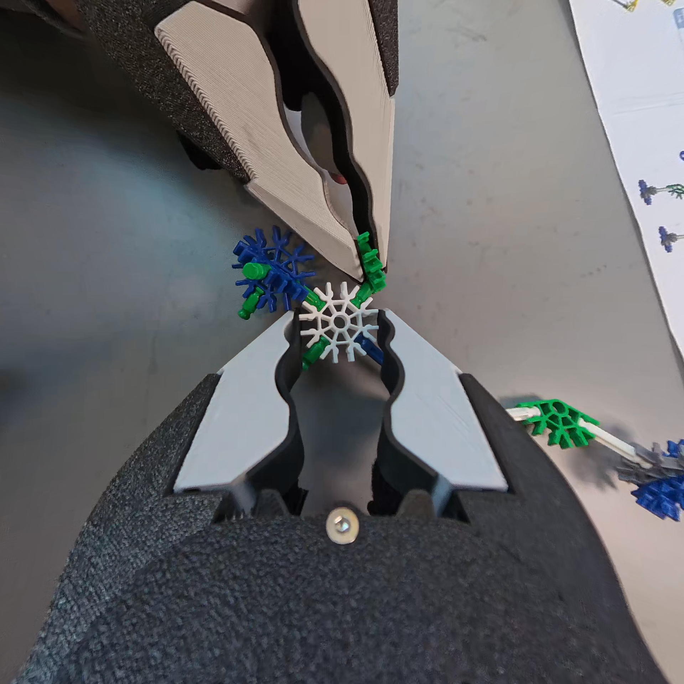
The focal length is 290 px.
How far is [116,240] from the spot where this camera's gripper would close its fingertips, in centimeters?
13.0

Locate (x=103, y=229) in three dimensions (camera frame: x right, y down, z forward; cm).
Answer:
(-13.0, -6.2, 15.7)

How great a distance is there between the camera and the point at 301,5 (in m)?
0.084

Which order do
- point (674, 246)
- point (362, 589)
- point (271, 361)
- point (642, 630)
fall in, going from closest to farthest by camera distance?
point (362, 589) → point (271, 361) → point (642, 630) → point (674, 246)

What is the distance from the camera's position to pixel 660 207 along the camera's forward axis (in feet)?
0.565

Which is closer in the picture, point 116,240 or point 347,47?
point 347,47

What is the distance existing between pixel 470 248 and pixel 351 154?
0.093m

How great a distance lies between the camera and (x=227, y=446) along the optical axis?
0.070 m

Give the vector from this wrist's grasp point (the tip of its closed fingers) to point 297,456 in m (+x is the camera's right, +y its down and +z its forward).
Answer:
(-0.012, 0.045, -0.076)

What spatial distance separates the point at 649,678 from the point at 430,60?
10.38 inches

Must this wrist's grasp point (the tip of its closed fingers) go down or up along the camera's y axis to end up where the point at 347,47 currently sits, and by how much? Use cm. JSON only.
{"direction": "up", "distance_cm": 8.1}

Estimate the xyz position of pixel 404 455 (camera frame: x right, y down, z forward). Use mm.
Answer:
(15, 27, 68)

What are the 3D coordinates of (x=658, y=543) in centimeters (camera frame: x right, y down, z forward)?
(16.2, 10.3, 14.6)

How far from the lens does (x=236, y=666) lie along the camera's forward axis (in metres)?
0.038

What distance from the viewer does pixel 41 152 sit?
16.1 cm

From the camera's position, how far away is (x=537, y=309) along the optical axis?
0.529 ft

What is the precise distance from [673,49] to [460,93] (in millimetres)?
146

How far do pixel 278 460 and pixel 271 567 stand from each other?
23 millimetres

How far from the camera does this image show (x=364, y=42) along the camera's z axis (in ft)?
0.309

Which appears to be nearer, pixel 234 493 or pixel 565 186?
pixel 234 493

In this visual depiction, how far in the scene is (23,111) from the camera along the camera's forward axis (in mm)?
164

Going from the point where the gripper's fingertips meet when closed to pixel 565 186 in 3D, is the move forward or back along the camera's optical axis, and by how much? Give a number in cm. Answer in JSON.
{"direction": "forward", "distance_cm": 1.9}

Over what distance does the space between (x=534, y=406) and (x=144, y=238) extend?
22.4cm

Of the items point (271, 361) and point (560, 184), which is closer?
point (271, 361)

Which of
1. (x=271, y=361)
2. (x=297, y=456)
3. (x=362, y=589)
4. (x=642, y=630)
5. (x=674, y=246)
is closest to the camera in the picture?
(x=362, y=589)

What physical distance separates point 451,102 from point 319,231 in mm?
143

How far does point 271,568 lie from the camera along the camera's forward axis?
0.046m
